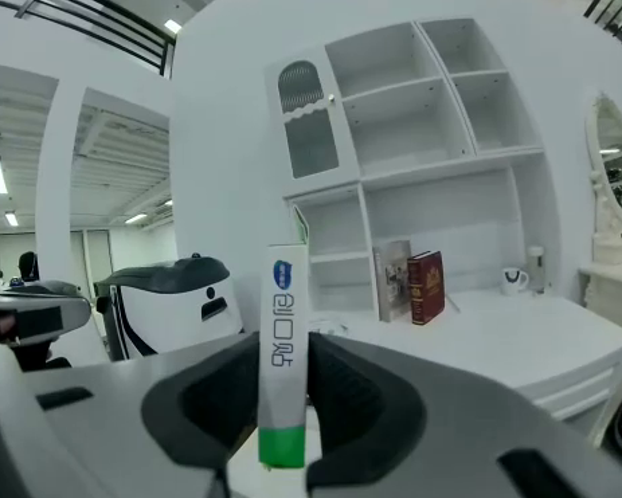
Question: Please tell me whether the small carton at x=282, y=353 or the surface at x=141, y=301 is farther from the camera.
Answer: the surface at x=141, y=301

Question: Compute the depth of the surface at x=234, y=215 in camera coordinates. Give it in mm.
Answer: ~1213 millimetres

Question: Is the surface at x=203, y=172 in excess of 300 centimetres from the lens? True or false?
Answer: false

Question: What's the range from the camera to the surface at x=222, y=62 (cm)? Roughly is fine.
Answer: ~112 centimetres

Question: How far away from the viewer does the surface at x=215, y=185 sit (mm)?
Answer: ~1245 millimetres

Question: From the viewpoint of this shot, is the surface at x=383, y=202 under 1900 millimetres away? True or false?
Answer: true

